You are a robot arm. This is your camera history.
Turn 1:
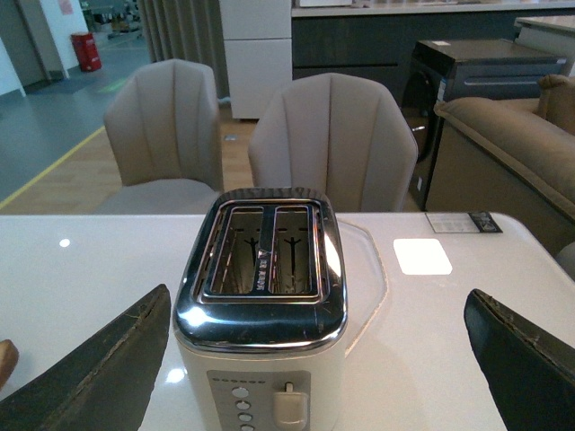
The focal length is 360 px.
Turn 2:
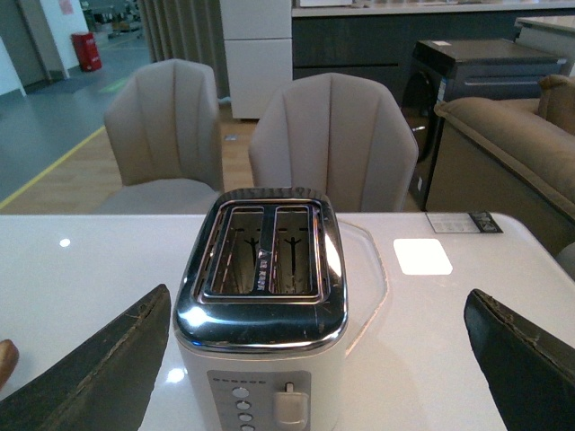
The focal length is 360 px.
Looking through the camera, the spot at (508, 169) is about 48 in away.
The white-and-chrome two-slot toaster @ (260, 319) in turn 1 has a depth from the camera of 11 in.
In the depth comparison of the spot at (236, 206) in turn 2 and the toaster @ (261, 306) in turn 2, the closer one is the toaster @ (261, 306) in turn 2.
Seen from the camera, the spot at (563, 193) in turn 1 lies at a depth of 39 in.
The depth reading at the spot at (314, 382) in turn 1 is 12 in.
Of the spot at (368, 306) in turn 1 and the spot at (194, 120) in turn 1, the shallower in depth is the spot at (368, 306) in turn 1.
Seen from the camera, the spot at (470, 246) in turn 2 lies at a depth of 27 in.
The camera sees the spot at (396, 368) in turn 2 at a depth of 18 in.
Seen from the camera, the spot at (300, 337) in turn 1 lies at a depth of 11 in.
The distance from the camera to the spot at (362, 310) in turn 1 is 21 in.
